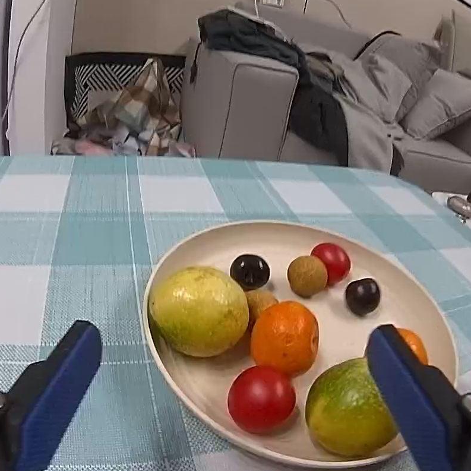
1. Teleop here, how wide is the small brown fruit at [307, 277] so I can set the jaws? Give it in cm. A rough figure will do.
3 centimetres
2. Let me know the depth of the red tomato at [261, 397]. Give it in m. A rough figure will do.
0.15 metres
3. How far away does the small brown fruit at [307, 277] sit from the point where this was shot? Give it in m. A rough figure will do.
0.24 metres
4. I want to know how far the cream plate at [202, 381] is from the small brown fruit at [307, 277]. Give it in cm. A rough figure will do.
10 centimetres
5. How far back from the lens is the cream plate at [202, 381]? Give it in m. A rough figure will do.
0.18 metres
